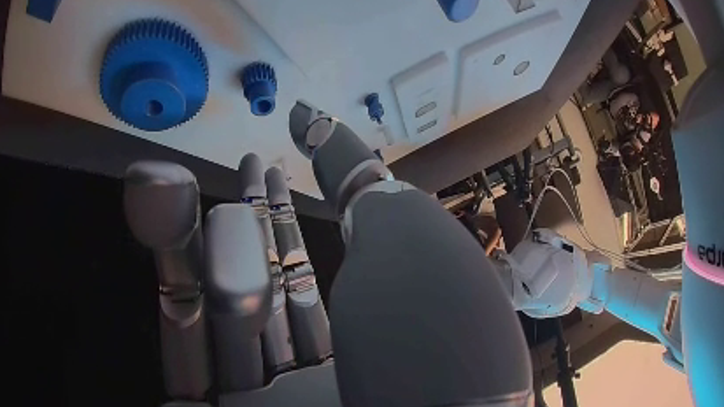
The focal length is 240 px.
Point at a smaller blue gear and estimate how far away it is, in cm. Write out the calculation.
Location: (260, 85)
Opposite edges: (258, 62), (258, 114)
Size in the image = 114 − 62 = 52 px
Physical size ≈ 2.7 cm
Depth = focal length × physical size ÷ size in the image = 240 × 2.7 ÷ 52 = 12.5 cm
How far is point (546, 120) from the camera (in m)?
0.388
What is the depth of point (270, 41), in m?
0.115
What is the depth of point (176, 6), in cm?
7.4
